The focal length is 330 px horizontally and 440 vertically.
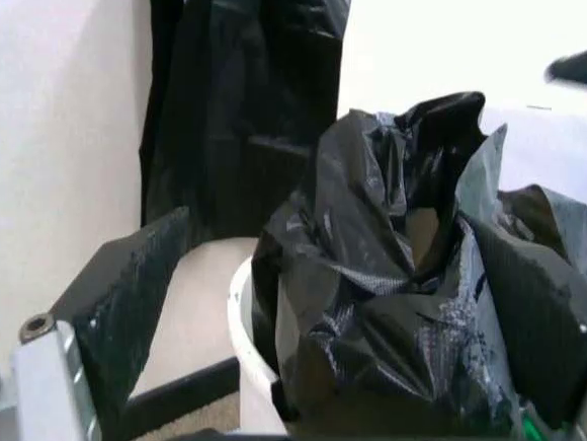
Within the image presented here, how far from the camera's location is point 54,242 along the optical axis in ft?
1.222

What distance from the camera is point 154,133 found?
1.122 feet

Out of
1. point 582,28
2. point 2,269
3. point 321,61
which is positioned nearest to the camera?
point 2,269

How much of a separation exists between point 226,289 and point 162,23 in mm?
313

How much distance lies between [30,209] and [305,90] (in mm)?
346

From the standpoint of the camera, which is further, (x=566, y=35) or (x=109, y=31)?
(x=566, y=35)

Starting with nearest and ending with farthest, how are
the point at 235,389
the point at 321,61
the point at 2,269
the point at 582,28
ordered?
the point at 2,269, the point at 321,61, the point at 235,389, the point at 582,28

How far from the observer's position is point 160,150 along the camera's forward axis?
0.347 m

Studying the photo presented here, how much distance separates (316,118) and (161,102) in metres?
0.222

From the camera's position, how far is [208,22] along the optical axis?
364 mm

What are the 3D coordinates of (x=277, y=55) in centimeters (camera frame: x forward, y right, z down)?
(44.0, -2.1, -16.6)

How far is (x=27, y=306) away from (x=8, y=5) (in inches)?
9.39

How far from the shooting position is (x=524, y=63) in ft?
2.933

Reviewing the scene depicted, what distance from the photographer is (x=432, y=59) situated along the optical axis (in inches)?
27.41

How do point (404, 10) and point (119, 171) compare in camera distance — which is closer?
point (119, 171)

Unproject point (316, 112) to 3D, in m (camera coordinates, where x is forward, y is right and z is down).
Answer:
(0.474, 0.033, -0.117)

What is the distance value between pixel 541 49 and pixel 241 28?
0.874 metres

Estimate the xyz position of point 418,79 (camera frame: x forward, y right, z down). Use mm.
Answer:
(684, 261, -220)

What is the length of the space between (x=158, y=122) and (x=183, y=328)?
26.0cm

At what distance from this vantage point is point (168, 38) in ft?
1.033

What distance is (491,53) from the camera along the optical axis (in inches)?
33.10

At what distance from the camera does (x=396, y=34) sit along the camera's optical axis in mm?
616
